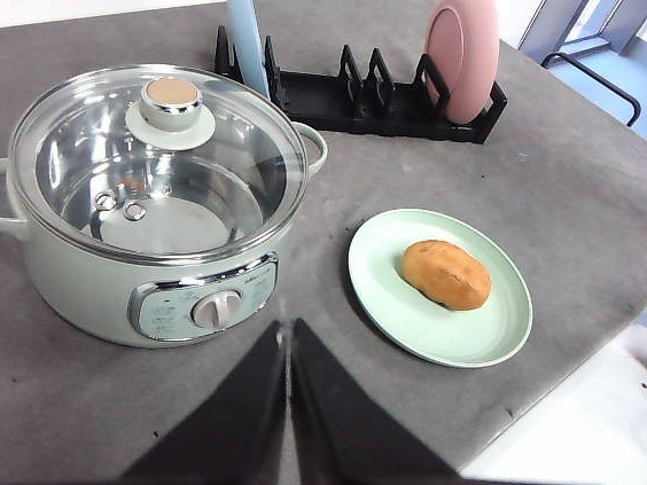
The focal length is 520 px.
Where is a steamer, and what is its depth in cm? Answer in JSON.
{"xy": [73, 279], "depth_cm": 38.8}
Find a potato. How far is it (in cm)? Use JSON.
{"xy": [446, 274], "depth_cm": 53.3}
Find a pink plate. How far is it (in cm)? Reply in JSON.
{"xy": [461, 47], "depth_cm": 67.7}
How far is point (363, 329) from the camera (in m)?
0.524
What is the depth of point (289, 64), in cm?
85.0
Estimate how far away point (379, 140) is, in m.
0.752
